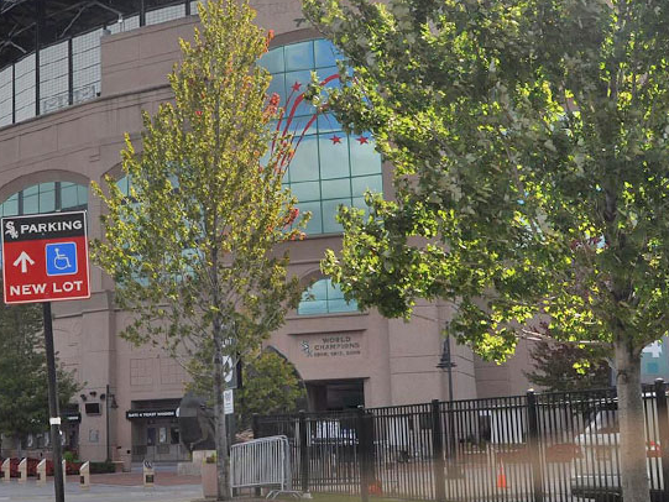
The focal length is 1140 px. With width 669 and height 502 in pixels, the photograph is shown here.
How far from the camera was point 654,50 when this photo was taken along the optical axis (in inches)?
391

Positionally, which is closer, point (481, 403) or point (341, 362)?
point (481, 403)

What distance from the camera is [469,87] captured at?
10.3 meters

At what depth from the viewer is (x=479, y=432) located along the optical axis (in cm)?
1719

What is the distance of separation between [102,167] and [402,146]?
50493mm

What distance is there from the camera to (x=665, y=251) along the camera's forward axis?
367 inches

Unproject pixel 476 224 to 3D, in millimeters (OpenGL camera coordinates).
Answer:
(1210, 234, -10074)

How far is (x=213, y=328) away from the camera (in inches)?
838

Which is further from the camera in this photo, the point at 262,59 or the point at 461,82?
the point at 262,59

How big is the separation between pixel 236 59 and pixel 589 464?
10.5 meters

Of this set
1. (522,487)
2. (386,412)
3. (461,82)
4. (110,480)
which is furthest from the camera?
(110,480)

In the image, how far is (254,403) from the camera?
40238mm

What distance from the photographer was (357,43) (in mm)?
11388

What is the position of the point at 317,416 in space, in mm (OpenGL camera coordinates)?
(-362, -3241, -22583)

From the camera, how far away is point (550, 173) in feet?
30.6

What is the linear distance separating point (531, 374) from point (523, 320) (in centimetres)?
4057

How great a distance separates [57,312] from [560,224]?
2148 inches

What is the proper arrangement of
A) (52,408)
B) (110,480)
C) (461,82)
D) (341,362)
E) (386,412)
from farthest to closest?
(341,362)
(110,480)
(386,412)
(461,82)
(52,408)

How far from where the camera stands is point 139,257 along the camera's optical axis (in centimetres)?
2145

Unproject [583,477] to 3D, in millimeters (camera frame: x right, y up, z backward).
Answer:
(3268, -3018, -15831)

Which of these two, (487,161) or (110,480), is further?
(110,480)

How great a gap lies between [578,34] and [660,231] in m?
1.97

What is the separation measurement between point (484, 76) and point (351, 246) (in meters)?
2.70
